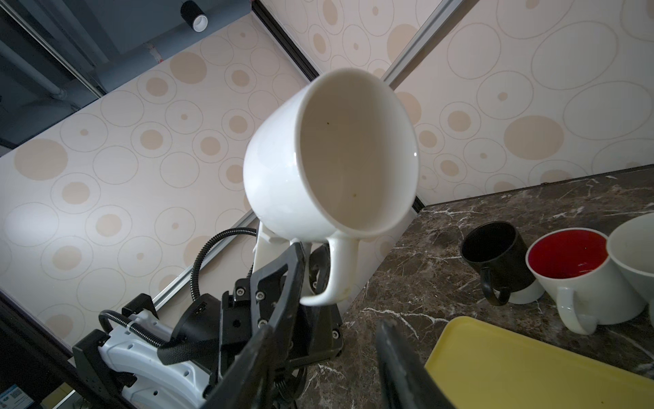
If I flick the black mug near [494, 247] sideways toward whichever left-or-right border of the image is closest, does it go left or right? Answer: Right.
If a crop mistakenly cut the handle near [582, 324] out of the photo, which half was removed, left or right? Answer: Right.
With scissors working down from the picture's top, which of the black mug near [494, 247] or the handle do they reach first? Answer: The black mug.
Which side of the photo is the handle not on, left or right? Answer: Left.
